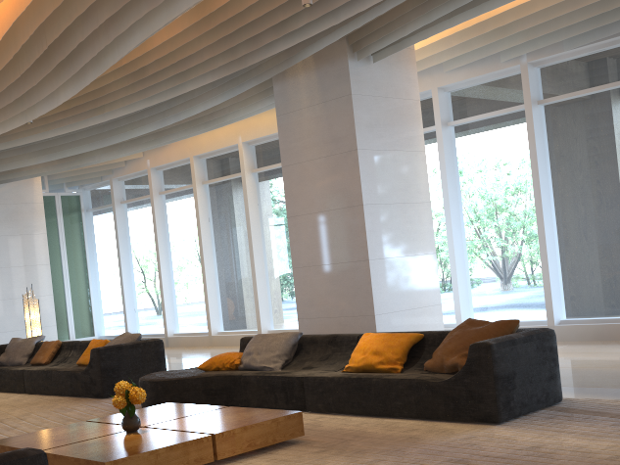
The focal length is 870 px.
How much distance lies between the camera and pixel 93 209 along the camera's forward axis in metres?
18.6

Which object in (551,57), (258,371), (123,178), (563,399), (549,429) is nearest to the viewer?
(549,429)

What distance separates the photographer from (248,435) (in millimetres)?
5670

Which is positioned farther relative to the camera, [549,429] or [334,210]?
[334,210]

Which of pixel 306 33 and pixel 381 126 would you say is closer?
pixel 306 33

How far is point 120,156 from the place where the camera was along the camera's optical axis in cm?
1508

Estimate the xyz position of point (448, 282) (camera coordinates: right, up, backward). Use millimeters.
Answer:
(1939, -707, -12289)

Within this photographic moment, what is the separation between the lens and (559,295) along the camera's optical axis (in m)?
11.1

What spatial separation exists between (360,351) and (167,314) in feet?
32.8

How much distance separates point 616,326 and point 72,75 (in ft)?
22.9

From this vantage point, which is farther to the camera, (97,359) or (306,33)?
(97,359)

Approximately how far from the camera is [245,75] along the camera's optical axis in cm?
1068

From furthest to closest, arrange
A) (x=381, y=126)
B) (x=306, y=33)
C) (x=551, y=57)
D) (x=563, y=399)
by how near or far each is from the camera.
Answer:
(x=551, y=57), (x=381, y=126), (x=306, y=33), (x=563, y=399)

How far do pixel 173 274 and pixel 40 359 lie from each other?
5573mm

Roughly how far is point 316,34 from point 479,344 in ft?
14.5

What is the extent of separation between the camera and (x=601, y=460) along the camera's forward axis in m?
4.72

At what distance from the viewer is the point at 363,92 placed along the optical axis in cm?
1000

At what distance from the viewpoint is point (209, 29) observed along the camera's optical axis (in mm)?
9213

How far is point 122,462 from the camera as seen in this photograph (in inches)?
196

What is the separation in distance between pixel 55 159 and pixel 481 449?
36.1 feet

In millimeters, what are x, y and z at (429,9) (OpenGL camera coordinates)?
(1150, 2154, -8565)

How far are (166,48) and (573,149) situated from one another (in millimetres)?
5090

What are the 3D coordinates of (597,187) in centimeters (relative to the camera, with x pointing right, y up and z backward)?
(348, 54, -1069)
